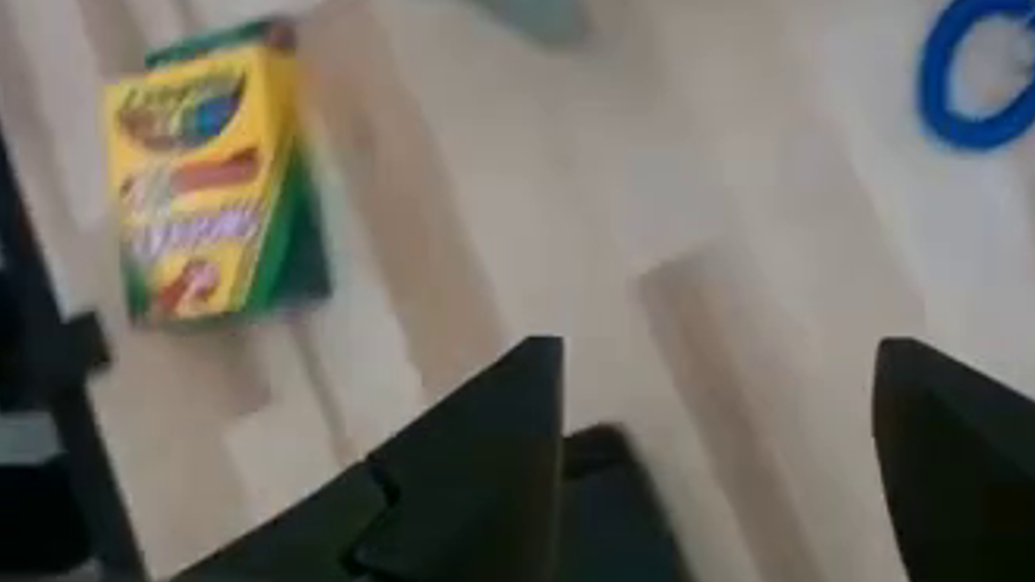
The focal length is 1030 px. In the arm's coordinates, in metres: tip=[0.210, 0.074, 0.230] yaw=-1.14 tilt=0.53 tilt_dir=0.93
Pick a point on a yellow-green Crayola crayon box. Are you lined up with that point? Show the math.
Yellow-green Crayola crayon box: pixel (206, 136)
Where the gripper would land: (849, 327)
Gap right in the image ≈ -0.231 m
Gap up in the image ≈ 0.069 m
Image right, in the arm's axes = (cos(yaw), sin(yaw)) = (cos(-1.14), sin(-1.14)) = (0.418, -0.909)
Image up, in the arm's axes = (-sin(yaw), cos(yaw)) = (0.909, 0.418)
Move = gap right × image right + gap up × image up = -0.231 × (0.418, -0.909) + 0.069 × (0.909, 0.418) = (-0.034, 0.239) m
Goal = tip + move = (0.210, 0.074) + (-0.034, 0.239) = (0.176, 0.313) m
Distance to move = √((-0.034)² + 0.239²) = 0.241 m
Lined up (within 0.02 m)? 0.241 ≥ 0.02, so no
